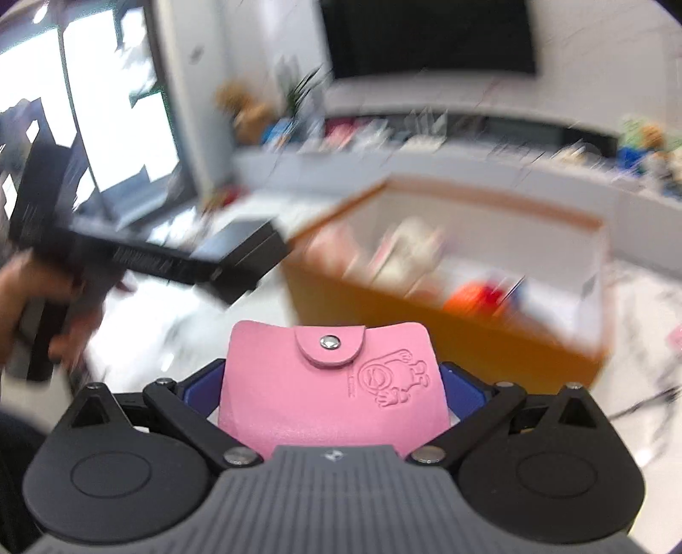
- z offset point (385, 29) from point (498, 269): 860 mm
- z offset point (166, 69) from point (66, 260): 1752 mm
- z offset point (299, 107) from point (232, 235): 1641 mm
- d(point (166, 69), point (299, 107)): 1304 mm
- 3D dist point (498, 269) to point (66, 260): 442 mm
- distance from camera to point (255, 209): 768 mm
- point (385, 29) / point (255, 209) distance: 1307 mm
